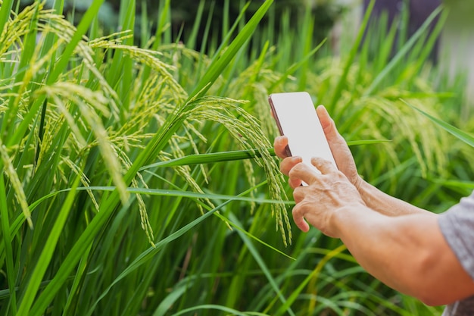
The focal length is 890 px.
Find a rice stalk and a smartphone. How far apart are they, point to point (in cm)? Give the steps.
Rice stalk: at (246, 142), depth ≈ 123.2 cm
Smartphone: at (300, 126), depth ≈ 134.2 cm
Offset in the image plane ≈ 8.8 cm
Depth offset = 134.2 - 123.2 = 11.0 cm
Total distance = √(offset in the image plane² + depth offset²) = √(8.8² + 11.0²) = 14.1 cm
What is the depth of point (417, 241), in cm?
106.8
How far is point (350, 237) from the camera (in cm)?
113.3
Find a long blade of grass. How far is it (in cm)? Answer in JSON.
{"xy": [235, 155], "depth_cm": 125.8}
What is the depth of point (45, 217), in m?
1.306
